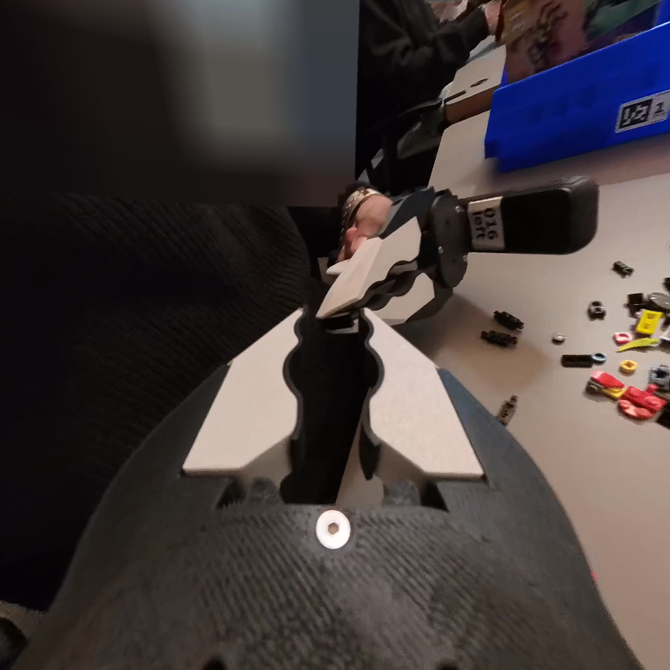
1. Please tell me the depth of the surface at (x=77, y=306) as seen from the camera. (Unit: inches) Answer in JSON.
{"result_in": 5.4}
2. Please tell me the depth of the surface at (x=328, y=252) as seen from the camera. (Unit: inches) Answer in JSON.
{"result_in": 15.2}
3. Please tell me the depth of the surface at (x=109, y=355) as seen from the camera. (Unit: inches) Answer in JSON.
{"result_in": 5.7}
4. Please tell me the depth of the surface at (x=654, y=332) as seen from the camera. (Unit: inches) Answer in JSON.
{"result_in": 7.5}
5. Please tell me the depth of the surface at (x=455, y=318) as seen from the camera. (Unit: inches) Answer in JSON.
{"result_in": 10.7}
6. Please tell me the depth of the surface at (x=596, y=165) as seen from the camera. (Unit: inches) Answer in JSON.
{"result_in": 12.9}
